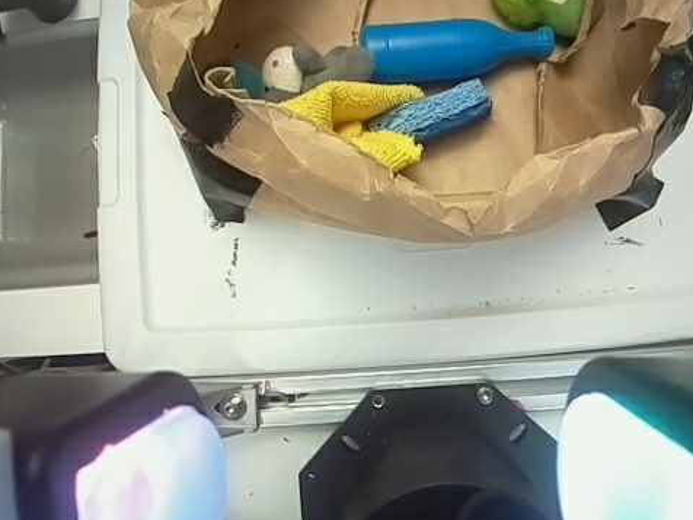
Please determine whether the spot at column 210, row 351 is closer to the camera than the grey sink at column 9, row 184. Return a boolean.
True

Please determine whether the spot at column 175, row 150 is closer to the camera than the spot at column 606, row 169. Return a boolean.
False

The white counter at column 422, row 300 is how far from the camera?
11.3 inches.

